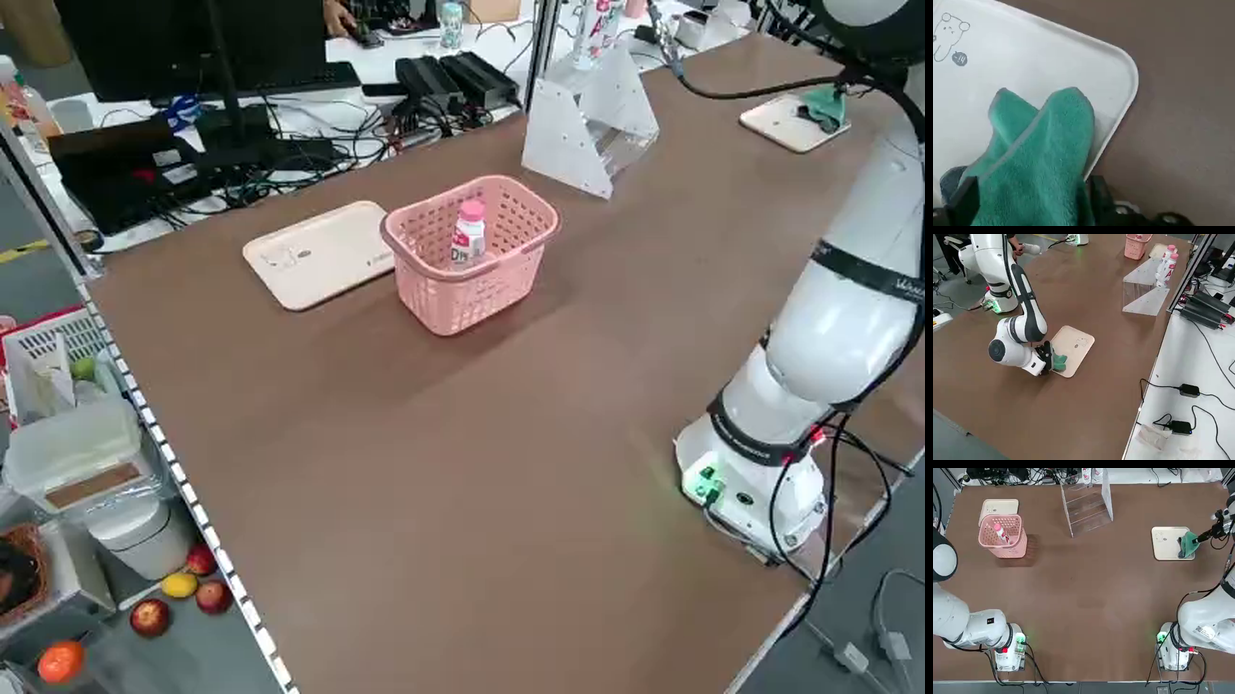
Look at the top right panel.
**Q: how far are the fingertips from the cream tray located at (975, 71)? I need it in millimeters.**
I estimate 163mm.

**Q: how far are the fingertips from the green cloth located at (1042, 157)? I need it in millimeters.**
I estimate 16mm.

